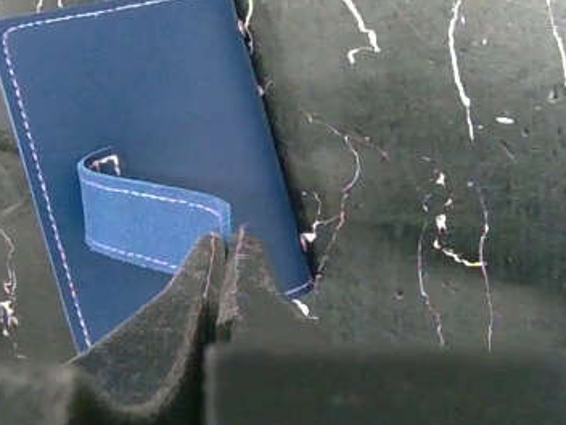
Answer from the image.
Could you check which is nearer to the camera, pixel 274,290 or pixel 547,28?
pixel 274,290

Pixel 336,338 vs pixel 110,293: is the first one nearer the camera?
no

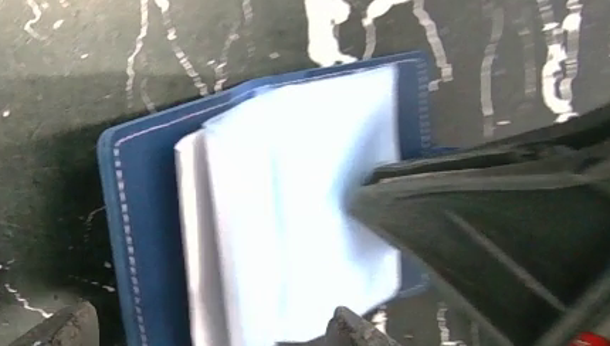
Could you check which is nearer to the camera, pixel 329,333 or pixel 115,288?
pixel 329,333

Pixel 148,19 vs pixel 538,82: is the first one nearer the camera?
yes

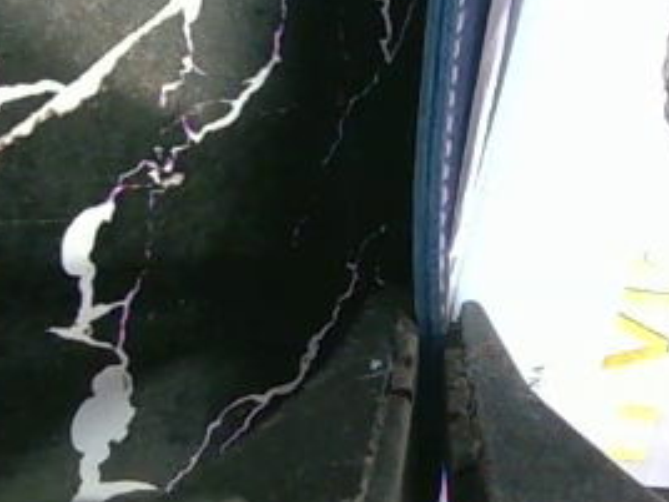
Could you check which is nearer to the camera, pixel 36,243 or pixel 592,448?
pixel 592,448

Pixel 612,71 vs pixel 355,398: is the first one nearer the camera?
no

